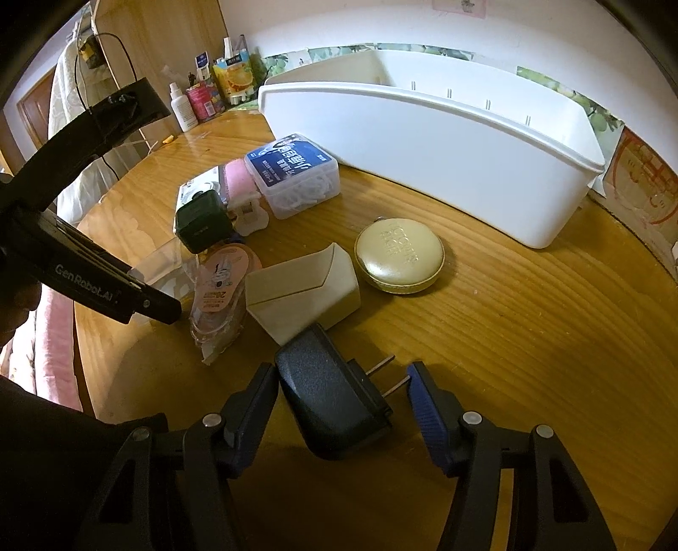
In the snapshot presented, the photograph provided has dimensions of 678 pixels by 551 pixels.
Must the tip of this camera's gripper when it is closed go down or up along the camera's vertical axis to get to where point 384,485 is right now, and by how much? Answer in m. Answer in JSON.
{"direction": "down", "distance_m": 0.051}

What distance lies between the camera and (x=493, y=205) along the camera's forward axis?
14.7 cm

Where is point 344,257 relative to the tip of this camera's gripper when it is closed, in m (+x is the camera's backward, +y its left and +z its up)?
(-0.006, 0.000, 0.058)

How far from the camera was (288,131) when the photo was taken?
22.2 centimetres

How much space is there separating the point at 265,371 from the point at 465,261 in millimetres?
134

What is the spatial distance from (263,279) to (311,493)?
113 millimetres

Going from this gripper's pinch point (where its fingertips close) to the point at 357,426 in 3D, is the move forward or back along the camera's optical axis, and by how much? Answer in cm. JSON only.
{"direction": "back", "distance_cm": 3.7}

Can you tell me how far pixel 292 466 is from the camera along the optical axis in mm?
108

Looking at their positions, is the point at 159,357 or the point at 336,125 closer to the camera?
the point at 159,357

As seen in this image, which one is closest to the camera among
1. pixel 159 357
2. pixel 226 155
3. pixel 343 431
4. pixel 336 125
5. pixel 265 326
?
pixel 343 431

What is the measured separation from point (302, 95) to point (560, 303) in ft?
0.821

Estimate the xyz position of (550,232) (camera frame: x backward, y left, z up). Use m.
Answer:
(-0.127, -0.136, 0.044)

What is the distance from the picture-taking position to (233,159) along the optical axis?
27.5 cm

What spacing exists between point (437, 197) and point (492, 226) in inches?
1.86

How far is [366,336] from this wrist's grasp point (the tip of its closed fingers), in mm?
22

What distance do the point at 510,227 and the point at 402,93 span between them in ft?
0.374

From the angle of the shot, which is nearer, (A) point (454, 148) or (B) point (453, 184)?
(A) point (454, 148)

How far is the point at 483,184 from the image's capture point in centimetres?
14.0

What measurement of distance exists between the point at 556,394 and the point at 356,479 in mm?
118

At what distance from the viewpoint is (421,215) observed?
17.9 centimetres

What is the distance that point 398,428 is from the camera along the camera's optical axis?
11.3 centimetres

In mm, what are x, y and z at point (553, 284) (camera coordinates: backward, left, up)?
(-136, -145, 10)

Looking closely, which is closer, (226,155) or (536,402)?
(536,402)

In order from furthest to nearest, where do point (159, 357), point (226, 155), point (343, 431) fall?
1. point (226, 155)
2. point (159, 357)
3. point (343, 431)

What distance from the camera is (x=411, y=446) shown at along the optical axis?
10.7cm

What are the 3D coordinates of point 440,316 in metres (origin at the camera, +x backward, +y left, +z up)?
(-0.138, -0.055, -0.010)

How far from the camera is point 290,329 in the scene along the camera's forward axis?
124 millimetres
